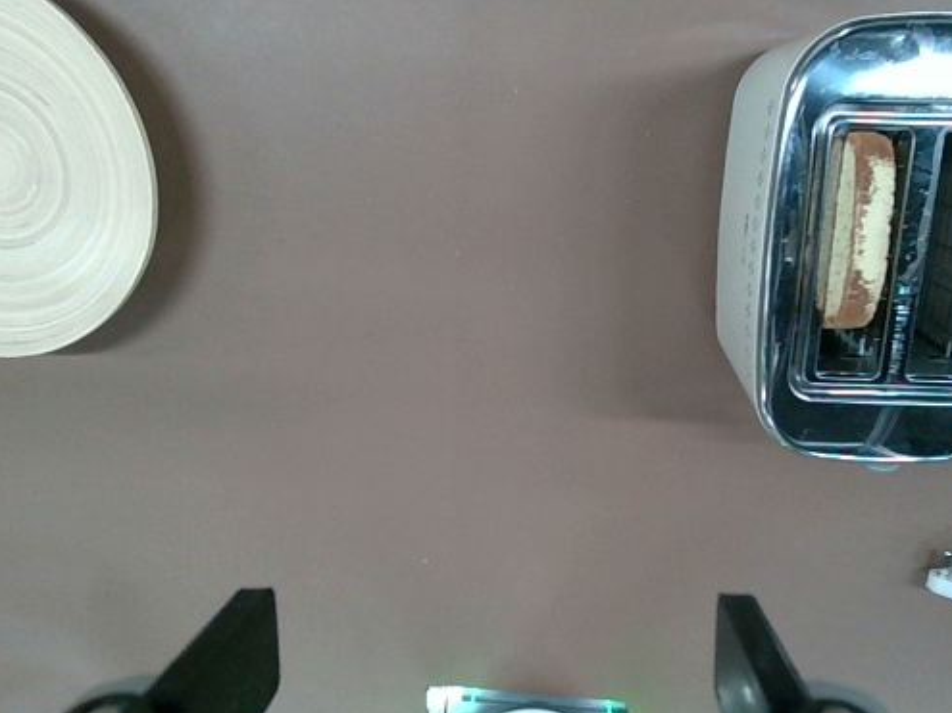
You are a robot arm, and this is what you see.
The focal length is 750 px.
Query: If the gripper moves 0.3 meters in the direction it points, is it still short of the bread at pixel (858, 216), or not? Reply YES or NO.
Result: NO.
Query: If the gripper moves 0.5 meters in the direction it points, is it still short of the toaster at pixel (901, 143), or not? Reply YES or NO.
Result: NO.
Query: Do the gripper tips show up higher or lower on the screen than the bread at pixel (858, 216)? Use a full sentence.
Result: The gripper tips are lower in the picture.
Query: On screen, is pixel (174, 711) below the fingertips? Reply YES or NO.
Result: YES.
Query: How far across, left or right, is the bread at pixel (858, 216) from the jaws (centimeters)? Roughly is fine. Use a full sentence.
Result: The lateral move that lines the hand up with the bread at pixel (858, 216) is 17 centimeters to the right.
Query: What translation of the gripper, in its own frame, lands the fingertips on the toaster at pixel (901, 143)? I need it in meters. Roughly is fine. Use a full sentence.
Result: The TCP reaches the toaster at pixel (901, 143) after a tool-frame translation of 0.20 meters to the right, 0.14 meters up and 0.26 meters forward.
